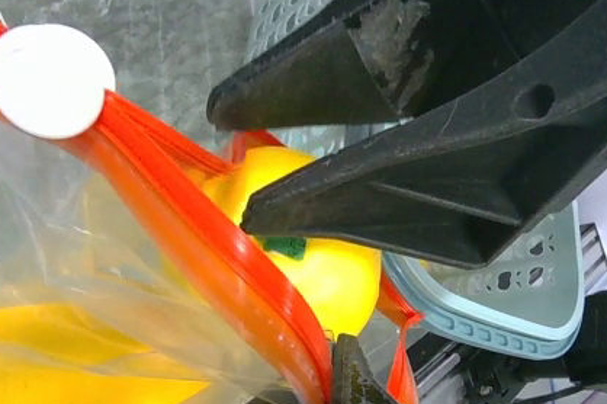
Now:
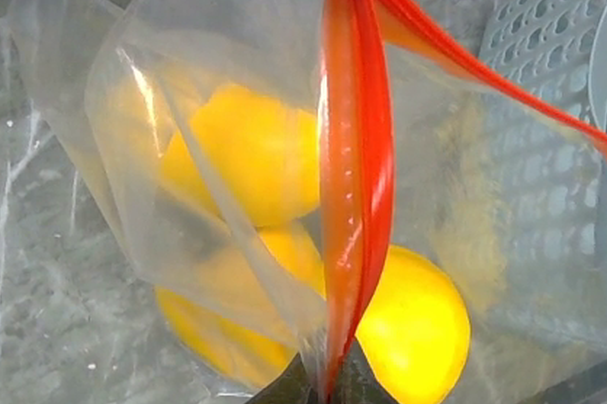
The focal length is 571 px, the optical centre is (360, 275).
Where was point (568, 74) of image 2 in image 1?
hidden
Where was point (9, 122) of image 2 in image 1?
out of view
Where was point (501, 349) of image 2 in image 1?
hidden
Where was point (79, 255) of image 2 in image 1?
out of view
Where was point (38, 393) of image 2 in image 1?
out of view
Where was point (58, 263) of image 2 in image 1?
out of view
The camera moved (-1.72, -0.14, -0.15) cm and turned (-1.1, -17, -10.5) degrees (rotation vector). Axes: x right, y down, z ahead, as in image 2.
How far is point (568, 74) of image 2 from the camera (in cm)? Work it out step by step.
Same point in image 1: hidden, so can't triangulate
Estimated depth ≈ 28.7 cm
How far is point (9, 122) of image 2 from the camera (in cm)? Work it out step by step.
Same point in image 1: out of view, so can't triangulate
Estimated depth ≈ 27.3 cm
